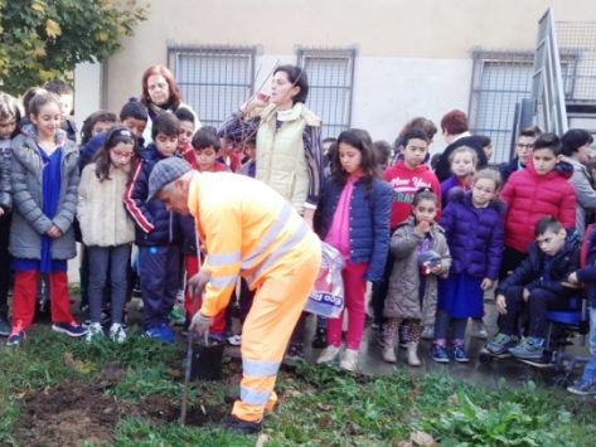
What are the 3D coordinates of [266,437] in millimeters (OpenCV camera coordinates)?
(-176, 1191, 3836)

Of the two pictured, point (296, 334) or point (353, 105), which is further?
point (353, 105)

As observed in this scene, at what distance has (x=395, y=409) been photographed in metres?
4.41

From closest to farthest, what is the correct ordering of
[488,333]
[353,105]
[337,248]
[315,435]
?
1. [315,435]
2. [337,248]
3. [488,333]
4. [353,105]

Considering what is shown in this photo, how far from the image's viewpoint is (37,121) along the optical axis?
16.4ft

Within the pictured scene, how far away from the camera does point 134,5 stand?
10881 millimetres

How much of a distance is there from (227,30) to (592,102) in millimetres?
5537

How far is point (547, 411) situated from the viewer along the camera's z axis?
14.8 feet

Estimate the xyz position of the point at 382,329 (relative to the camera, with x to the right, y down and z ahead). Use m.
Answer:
(0.68, 0.86, 5.69)

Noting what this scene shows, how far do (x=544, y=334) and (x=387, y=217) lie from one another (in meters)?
1.51

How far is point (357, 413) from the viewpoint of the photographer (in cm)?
430

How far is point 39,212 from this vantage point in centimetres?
494

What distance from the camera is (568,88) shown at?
10.9 m

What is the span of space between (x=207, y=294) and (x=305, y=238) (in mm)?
646

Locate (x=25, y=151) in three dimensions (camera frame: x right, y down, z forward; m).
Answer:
(-1.98, -0.52, 4.89)

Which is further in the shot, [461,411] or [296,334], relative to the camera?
[296,334]

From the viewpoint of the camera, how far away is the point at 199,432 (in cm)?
379

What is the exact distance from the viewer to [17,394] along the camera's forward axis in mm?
4190

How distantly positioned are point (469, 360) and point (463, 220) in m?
1.10

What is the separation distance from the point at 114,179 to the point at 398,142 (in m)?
3.11

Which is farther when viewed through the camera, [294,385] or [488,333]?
[488,333]

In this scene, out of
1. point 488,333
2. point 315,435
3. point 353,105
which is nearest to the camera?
point 315,435

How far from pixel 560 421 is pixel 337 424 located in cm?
135
